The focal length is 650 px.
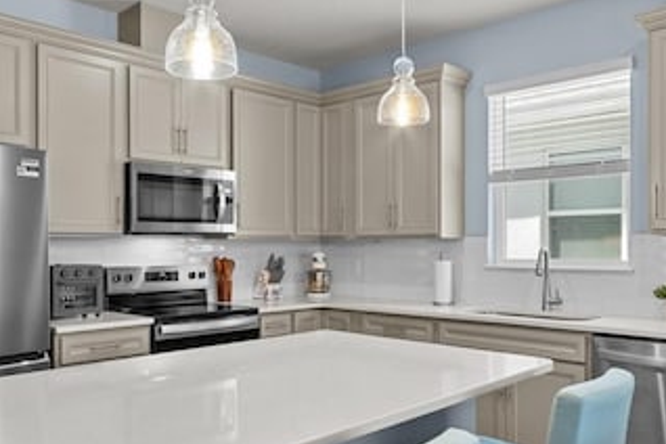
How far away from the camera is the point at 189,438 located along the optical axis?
1.26 metres

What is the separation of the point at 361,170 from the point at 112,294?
190 centimetres

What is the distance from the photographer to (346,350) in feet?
7.48

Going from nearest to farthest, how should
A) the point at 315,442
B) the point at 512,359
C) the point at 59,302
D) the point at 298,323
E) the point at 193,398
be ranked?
the point at 315,442, the point at 193,398, the point at 512,359, the point at 59,302, the point at 298,323

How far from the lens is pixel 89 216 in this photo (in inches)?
140

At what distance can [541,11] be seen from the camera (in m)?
4.07

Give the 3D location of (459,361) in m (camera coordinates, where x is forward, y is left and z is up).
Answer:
(2.10, -0.41, -0.45)

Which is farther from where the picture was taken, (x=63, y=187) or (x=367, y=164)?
(x=367, y=164)

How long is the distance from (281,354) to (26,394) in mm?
846

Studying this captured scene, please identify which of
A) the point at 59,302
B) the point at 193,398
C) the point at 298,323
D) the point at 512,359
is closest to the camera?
the point at 193,398

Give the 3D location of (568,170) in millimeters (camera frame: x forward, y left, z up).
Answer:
(3961, -1417, 304)

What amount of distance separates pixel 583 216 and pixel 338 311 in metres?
1.64

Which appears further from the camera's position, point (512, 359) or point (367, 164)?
point (367, 164)

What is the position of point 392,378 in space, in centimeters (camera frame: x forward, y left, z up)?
(183, -17, -44)

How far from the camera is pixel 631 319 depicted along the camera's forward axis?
3554 mm

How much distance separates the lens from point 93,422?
53.7 inches

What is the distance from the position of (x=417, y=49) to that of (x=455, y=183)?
1072 mm

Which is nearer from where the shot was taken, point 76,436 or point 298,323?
point 76,436

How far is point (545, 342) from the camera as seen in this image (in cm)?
334

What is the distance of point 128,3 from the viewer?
12.8ft

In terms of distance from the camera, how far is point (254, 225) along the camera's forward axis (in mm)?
4457

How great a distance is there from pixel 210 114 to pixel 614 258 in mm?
2605

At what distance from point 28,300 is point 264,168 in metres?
1.99
